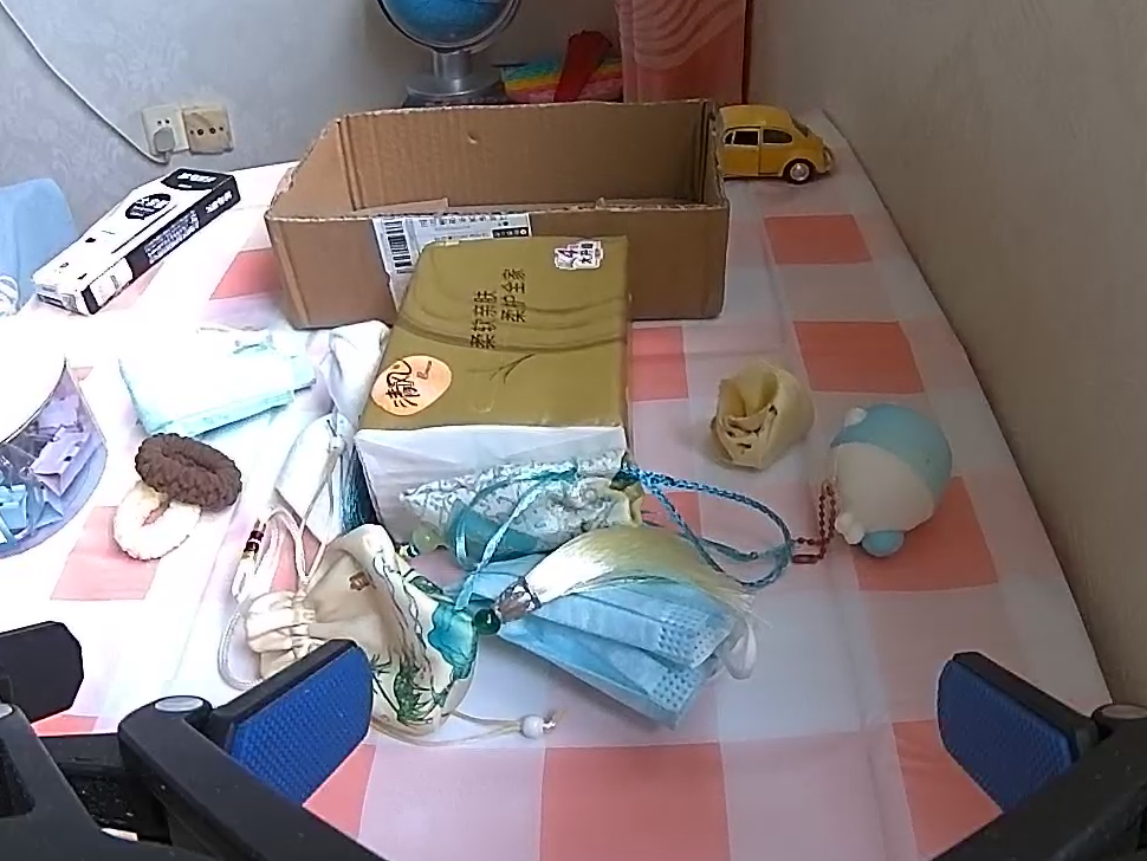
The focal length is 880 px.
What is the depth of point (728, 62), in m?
0.965
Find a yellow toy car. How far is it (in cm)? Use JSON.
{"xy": [771, 143], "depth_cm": 54.3}
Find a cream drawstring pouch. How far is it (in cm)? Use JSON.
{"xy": [357, 604], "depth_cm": 26.7}
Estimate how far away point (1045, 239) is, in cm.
34.0
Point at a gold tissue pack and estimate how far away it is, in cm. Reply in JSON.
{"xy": [505, 362], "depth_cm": 31.3}
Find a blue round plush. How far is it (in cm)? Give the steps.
Pixel: (889, 474)
Endpoints: (849, 543), (919, 409)
Span in the image = sqrt((919 - 849)^2 + (543 - 409)^2) = 151 px
Real span: about 5.5 cm
Distance from the camera = focal length * real span / span in the image = 880 * 5.5 / 151 = 32.1 cm
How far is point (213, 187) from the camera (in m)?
0.536
